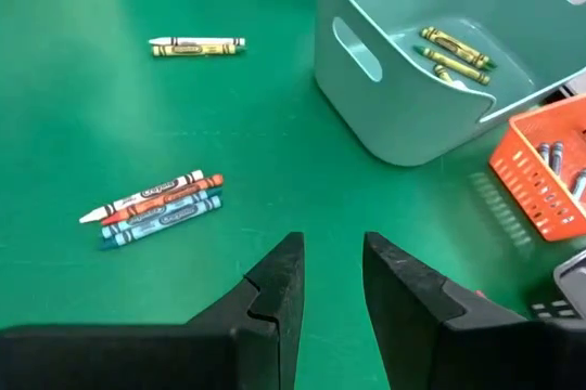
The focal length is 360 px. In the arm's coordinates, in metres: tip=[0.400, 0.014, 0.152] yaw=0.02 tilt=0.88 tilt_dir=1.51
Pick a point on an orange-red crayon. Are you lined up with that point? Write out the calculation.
Orange-red crayon: at (212, 182)
Going straight down, the gripper lands at: (301, 328)
Error right in the image ≈ -0.073 m
Error up in the image ≈ 0.107 m
Image right, in the arm's axes = (cos(yaw), sin(yaw)) = (cos(0.02), sin(0.02)) = (1.000, 0.020)
Image up, in the arm's axes = (-sin(yaw), cos(yaw)) = (-0.020, 1.000)
Move = error right * image right + error up * image up = -0.073 * (1.000, 0.020) + 0.107 * (-0.020, 1.000) = (-0.075, 0.106) m
Target = tip + move = (0.400, 0.014) + (-0.075, 0.106) = (0.325, 0.120) m
Distance to move = sqrt((-0.075)^2 + 0.106^2) = 0.130 m
Lined up (within 0.02 m)? 0.130 >= 0.02, so no
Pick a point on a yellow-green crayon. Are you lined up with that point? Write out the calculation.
Yellow-green crayon: at (465, 52)
Going straight down, the gripper lands at: (301, 328)
Error right in the image ≈ 0.183 m
Error up in the image ≈ 0.297 m
Image right, in the arm's axes = (cos(yaw), sin(yaw)) = (cos(0.02), sin(0.02)) = (1.000, 0.020)
Image up, in the arm's axes = (-sin(yaw), cos(yaw)) = (-0.020, 1.000)
Move = error right * image right + error up * image up = 0.183 * (1.000, 0.020) + 0.297 * (-0.020, 1.000) = (0.177, 0.301) m
Target = tip + move = (0.400, 0.014) + (0.177, 0.301) = (0.577, 0.315) m
Distance to move = sqrt(0.177^2 + 0.301^2) = 0.349 m
Lined up (within 0.02 m)? 0.349 >= 0.02, so no
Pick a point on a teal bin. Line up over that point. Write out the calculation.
Teal bin: at (413, 115)
Going straight down, the gripper lands at: (301, 328)
Error right in the image ≈ 0.071 m
Error up in the image ≈ 0.130 m
Image right, in the arm's axes = (cos(yaw), sin(yaw)) = (cos(0.02), sin(0.02)) = (1.000, 0.020)
Image up, in the arm's axes = (-sin(yaw), cos(yaw)) = (-0.020, 1.000)
Move = error right * image right + error up * image up = 0.071 * (1.000, 0.020) + 0.130 * (-0.020, 1.000) = (0.068, 0.131) m
Target = tip + move = (0.400, 0.014) + (0.068, 0.131) = (0.468, 0.145) m
Distance to move = sqrt(0.068^2 + 0.131^2) = 0.148 m
Lined up before the move (within 0.02 m)? 0.148 >= 0.02, so no
